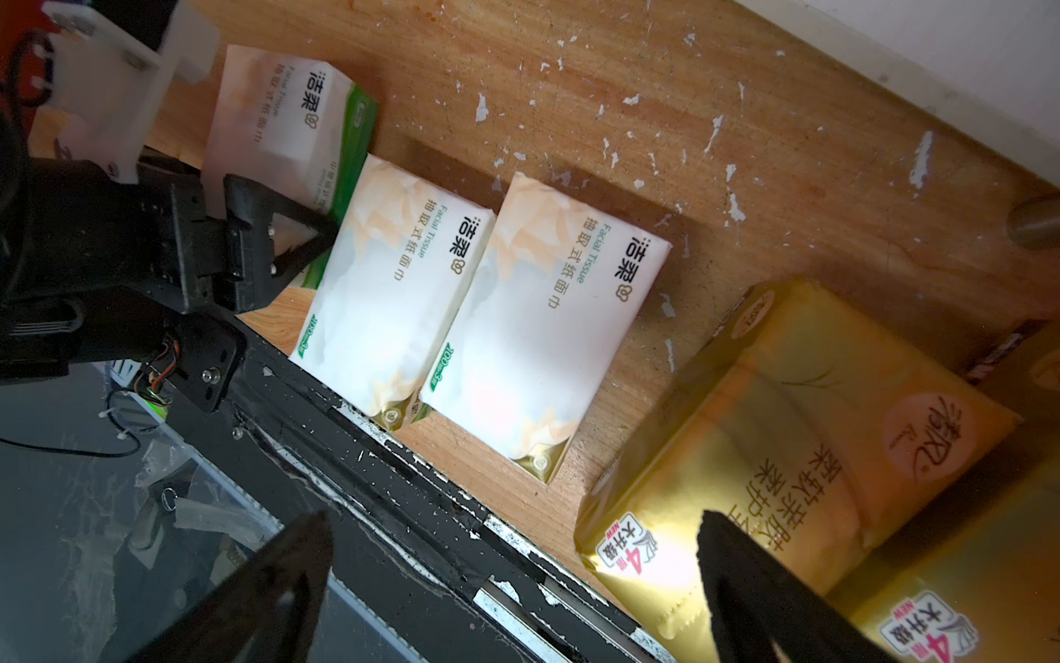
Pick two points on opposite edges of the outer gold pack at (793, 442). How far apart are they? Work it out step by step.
True span: about 14.9 cm
Edges: (624, 605), (901, 340)
Span in pixels = sqrt((901 - 624)^2 + (605 - 340)^2) = 383 px
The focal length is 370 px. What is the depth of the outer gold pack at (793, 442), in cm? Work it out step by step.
Distance = focal length * true span / span in pixels = 370 * 14.9 / 383 = 14.4 cm
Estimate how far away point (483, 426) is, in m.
0.20
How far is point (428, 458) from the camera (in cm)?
27.2
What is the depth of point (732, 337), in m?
0.18
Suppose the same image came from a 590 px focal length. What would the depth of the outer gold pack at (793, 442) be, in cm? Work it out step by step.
Distance = focal length * true span / span in pixels = 590 * 14.9 / 383 = 23.0 cm
